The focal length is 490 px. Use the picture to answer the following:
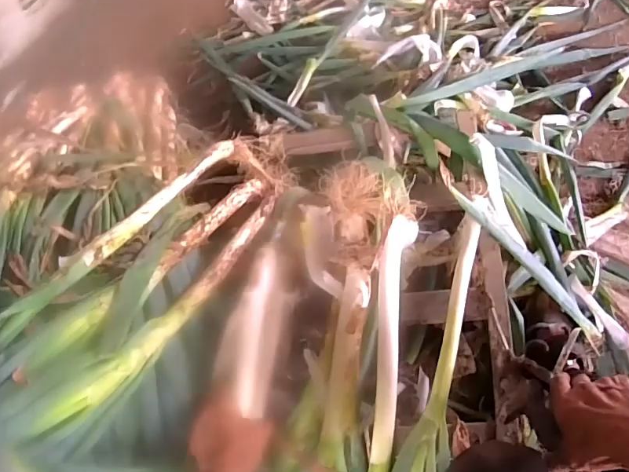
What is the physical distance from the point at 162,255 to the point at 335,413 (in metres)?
0.281

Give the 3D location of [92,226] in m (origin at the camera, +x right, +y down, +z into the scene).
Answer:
(-0.298, -0.014, 0.606)

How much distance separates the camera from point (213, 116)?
4.195 ft

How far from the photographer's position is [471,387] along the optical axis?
2.571ft

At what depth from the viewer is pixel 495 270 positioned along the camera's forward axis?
614 mm

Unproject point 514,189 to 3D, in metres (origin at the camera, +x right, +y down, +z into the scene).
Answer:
(0.315, -0.073, 0.711)

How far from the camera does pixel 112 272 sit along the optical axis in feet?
1.822

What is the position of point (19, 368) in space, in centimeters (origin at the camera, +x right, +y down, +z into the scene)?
(-31.3, 14.2, 43.4)

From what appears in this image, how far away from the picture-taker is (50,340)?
468 millimetres

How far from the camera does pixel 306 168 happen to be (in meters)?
0.995

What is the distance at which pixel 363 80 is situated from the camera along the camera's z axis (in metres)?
1.148

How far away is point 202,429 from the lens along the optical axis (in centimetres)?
48.0

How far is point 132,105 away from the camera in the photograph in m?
0.842
